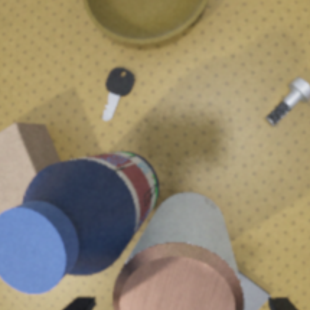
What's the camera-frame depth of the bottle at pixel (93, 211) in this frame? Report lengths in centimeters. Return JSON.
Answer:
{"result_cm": 13.7}
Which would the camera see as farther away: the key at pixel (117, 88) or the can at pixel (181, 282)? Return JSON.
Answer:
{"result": "key"}
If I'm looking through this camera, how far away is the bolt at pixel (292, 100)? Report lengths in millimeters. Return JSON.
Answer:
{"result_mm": 234}
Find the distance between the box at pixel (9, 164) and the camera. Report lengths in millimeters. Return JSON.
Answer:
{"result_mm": 226}
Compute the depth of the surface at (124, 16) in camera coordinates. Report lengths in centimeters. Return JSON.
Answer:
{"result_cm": 25.6}
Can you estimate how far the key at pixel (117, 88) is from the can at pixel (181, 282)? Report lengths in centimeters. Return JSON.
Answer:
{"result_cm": 16.7}
